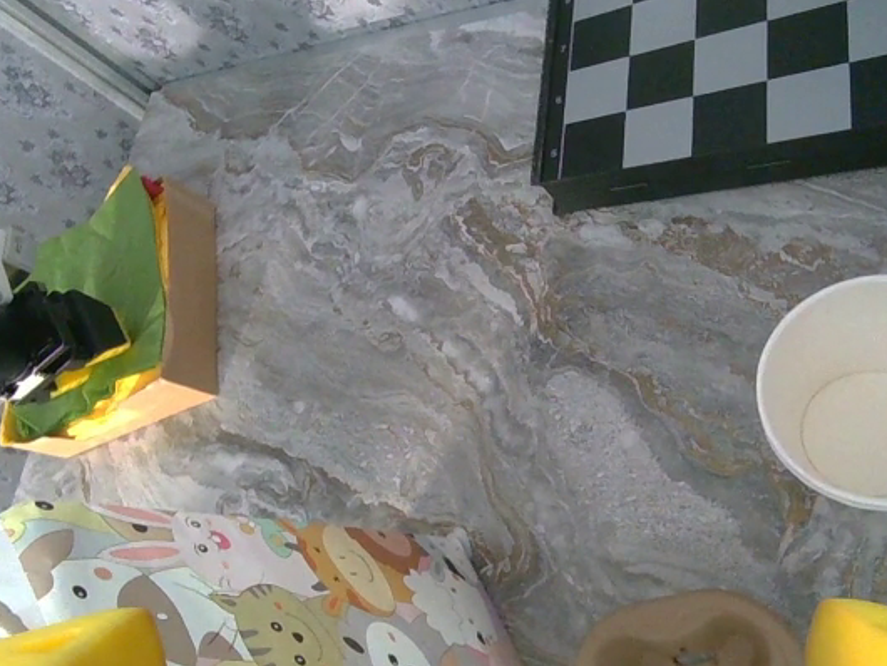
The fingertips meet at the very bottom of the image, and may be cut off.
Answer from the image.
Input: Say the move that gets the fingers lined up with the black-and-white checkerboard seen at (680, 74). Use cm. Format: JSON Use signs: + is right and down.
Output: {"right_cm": 12.0, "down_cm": -7.7}
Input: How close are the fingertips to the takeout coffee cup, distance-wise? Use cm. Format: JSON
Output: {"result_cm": 29.7}
